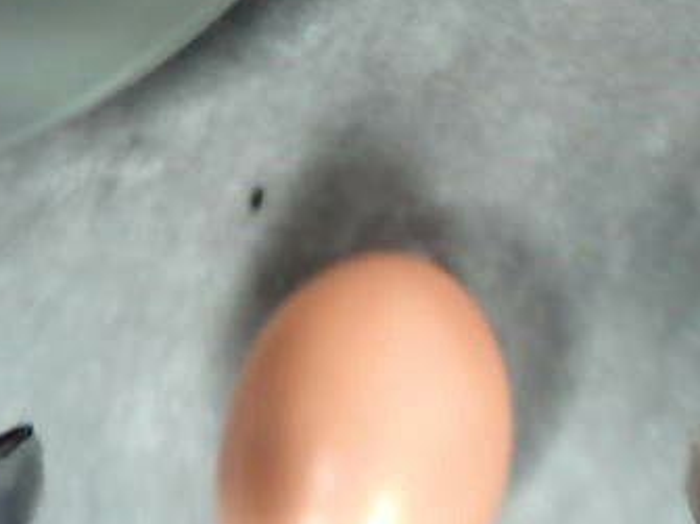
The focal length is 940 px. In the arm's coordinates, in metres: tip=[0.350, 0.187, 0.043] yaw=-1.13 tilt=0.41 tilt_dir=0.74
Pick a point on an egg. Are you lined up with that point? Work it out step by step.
Egg: at (362, 454)
Where the gripper would land: (383, 452)
Error right in the image ~ -0.002 m
Error up in the image ~ 0.001 m
Image right, in the arm's axes = (cos(yaw), sin(yaw)) = (cos(-1.13), sin(-1.13)) = (0.427, -0.904)
Image up, in the arm's axes = (-sin(yaw), cos(yaw)) = (0.904, 0.427)
Move = error right * image right + error up * image up = -0.002 * (0.427, -0.904) + 0.001 * (0.904, 0.427) = (0.000, 0.002) m
New position = tip + move = (0.350, 0.187) + (0.000, 0.002) = (0.350, 0.189) m
Length of the move = sqrt(0.000**2 + 0.002**2) = 0.002 m
Lined up (within 0.02 m)? 0.002 < 0.02, so yes
